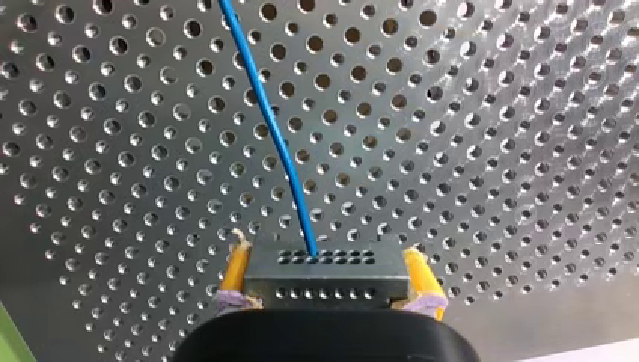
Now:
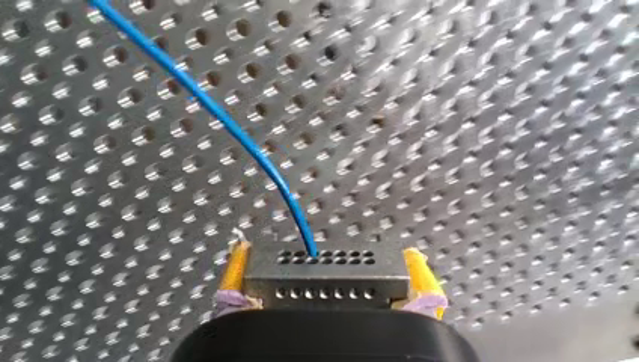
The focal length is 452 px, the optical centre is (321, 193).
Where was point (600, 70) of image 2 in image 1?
out of view
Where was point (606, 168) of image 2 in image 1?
out of view
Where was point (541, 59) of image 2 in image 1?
out of view
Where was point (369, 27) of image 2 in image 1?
out of view
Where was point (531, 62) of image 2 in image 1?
out of view
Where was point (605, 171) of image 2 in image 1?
out of view
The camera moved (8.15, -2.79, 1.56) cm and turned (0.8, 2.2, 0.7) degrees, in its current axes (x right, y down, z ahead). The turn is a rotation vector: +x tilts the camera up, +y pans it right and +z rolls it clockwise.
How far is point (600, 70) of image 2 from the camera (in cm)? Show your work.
In image 1: out of view, so can't triangulate
Depth ≈ 22.5 cm
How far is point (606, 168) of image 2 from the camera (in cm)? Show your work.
In image 1: out of view, so can't triangulate
Depth ≈ 24.8 cm
